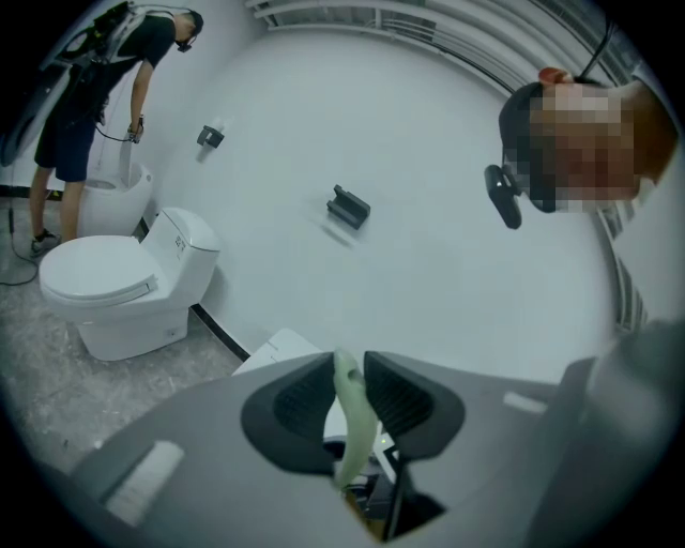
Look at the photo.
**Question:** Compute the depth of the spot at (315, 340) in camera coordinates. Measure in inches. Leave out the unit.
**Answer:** 31

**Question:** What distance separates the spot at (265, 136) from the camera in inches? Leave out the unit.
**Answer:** 28

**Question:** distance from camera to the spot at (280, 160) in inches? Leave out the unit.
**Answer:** 29

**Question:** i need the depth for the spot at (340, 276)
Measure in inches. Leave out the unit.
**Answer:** 29

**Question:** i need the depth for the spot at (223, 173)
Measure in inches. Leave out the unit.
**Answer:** 30

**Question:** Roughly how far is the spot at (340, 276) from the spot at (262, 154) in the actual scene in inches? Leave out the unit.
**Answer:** 33

